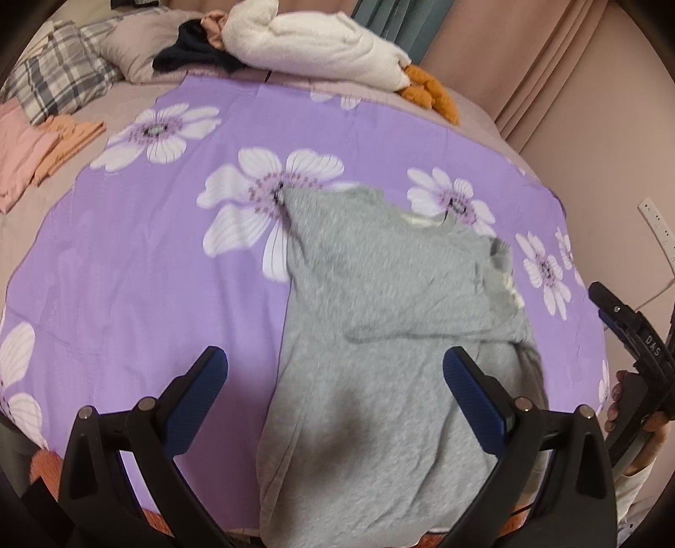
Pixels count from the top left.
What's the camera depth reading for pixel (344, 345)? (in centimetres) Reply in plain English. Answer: Close to 22.5 cm.
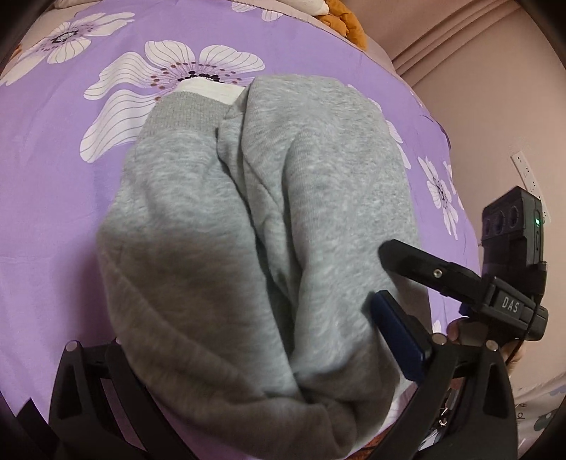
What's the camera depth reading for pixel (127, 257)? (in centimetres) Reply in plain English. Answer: Close to 7.7 cm.
